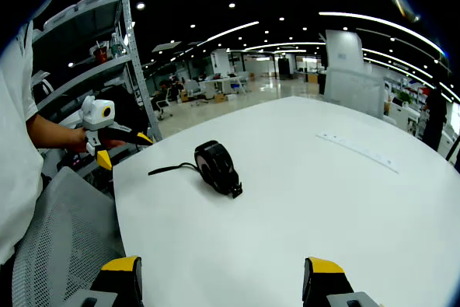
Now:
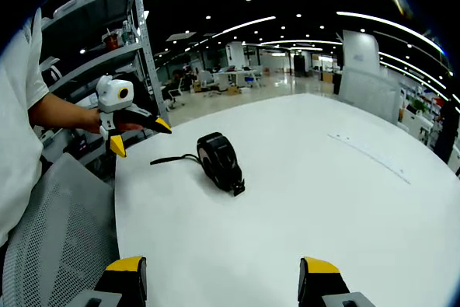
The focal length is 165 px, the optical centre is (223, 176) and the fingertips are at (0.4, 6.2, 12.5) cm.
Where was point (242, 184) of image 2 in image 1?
[240, 187]
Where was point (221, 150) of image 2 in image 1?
[218, 156]
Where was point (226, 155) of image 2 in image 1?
[224, 161]
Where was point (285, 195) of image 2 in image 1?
[280, 194]
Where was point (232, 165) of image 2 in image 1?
[229, 170]
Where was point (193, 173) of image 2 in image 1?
[191, 180]
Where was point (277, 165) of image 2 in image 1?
[270, 167]
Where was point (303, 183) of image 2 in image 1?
[296, 182]
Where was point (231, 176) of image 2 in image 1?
[229, 181]
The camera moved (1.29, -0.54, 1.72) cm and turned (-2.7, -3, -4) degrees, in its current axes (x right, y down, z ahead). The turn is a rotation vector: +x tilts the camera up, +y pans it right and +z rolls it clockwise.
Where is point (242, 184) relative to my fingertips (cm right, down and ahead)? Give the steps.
Same point in image 1: (240, 187)
Lens distortion: small
Corrected for the turn = (240, 187) rotated by (2.7, 3, 4) degrees = (248, 181)
Disparity in x = 248 - 242 = 6 px, too small to triangulate
Estimated depth ≈ 28.5 cm
Right of the camera = (x - centre x) * depth / focal length = (242 - 223) * 28.5 / 165 = 3.3 cm
Down from the camera = (y - centre y) * depth / focal length = (184 - 176) * 28.5 / 165 = 1.4 cm
Offset = (right, down, depth) - fingertips = (3.3, 1.4, 28.5) - (0.4, 6.2, 12.5) = (2.9, -4.8, 16.0) cm
Would closing now pinch that exact spot? no
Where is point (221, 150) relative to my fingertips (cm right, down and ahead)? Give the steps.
Same point in image 1: (218, 156)
Lens distortion: small
Corrected for the turn = (218, 156) rotated by (2.7, 3, 4) degrees = (228, 148)
Disparity in x = 228 - 221 = 7 px, too small to triangulate
Estimated depth ≈ 27.0 cm
Right of the camera ≈ -0.5 cm
Down from the camera ≈ -4.3 cm
Offset = (right, down, depth) - fingertips = (-0.5, -4.3, 27.0) - (0.4, 6.2, 12.5) = (-0.9, -10.5, 14.5) cm
Would closing now pinch that exact spot? no
